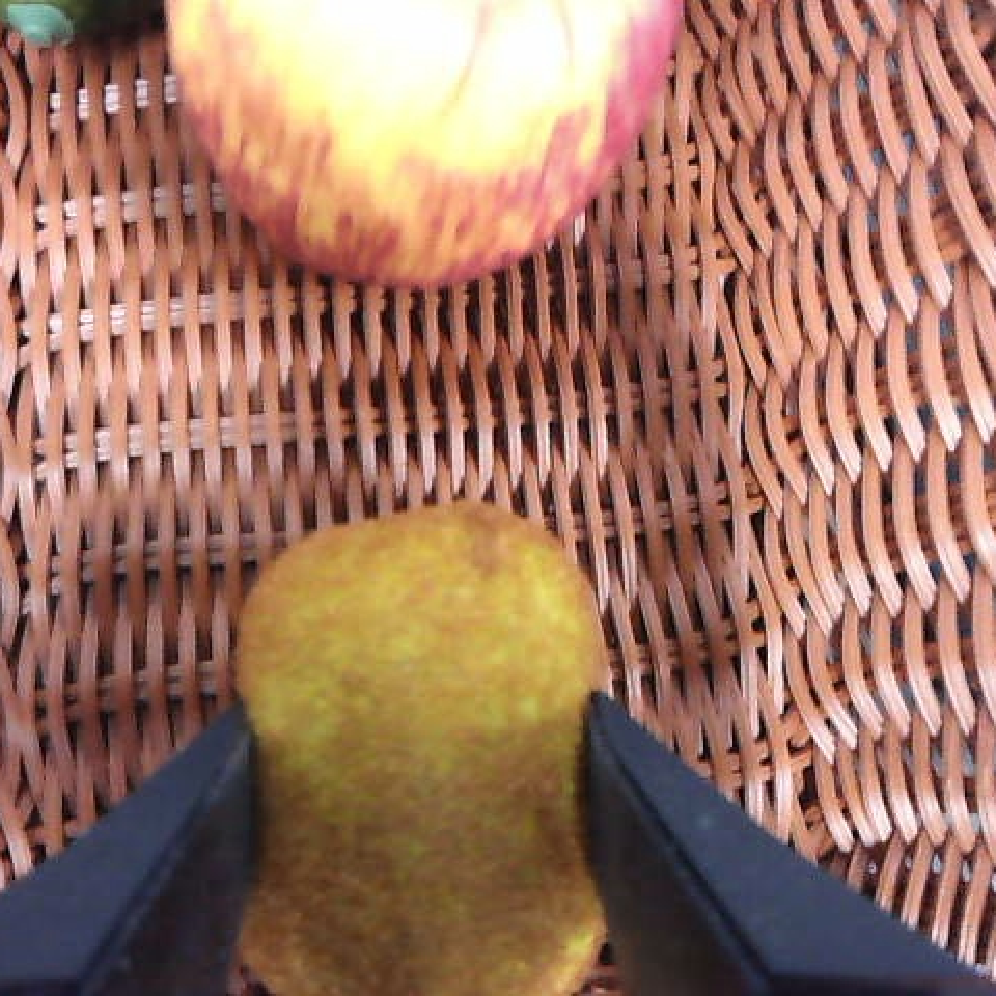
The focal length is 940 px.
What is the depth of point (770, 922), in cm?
7.3
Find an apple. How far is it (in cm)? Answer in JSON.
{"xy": [420, 125], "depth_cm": 11.7}
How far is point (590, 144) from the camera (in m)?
0.124
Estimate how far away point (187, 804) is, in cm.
9.3
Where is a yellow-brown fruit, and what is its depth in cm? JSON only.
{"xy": [420, 735], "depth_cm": 10.9}
